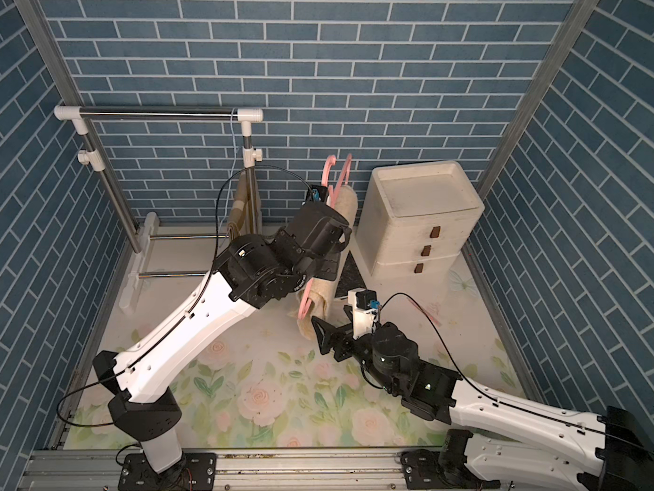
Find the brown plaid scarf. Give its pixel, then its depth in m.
(248, 204), 0.939 m
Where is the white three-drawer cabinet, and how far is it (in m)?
(415, 220), 0.909 m
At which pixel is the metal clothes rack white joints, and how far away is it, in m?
(142, 242), 1.129 m
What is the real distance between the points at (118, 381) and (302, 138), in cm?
81.6
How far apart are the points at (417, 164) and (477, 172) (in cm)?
26.0
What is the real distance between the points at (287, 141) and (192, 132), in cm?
27.6
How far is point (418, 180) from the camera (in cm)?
102.3
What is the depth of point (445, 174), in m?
1.036
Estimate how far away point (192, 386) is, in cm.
87.1
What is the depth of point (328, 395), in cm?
86.0
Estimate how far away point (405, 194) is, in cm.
97.3
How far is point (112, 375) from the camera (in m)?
0.417
